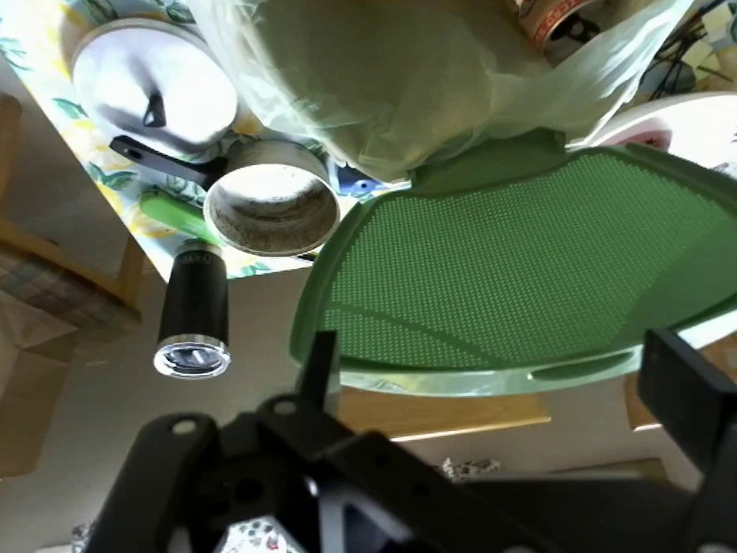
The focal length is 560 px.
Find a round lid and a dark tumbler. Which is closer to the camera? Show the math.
Round lid: pixel (192, 92), depth ≈ 57.9 cm
Dark tumbler: pixel (195, 300), depth ≈ 73.8 cm
Comparison: 57.9 < 73.8
Closer: round lid
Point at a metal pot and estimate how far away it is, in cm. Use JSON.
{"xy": [269, 238], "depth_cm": 77.4}
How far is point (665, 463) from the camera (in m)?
1.407
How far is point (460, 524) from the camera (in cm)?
7.5
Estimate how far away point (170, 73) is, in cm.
55.9
